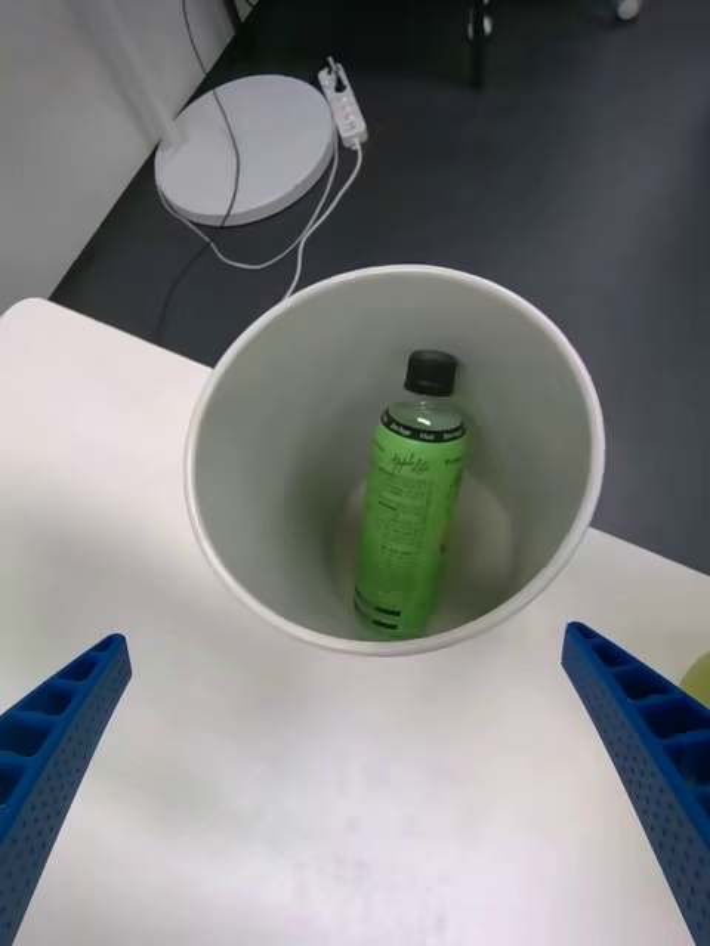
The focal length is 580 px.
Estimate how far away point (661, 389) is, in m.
1.24
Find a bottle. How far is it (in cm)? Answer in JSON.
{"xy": [417, 464], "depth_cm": 36.1}
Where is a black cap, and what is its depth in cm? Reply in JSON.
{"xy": [422, 373], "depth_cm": 35.3}
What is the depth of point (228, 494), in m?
0.33
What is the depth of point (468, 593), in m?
0.47
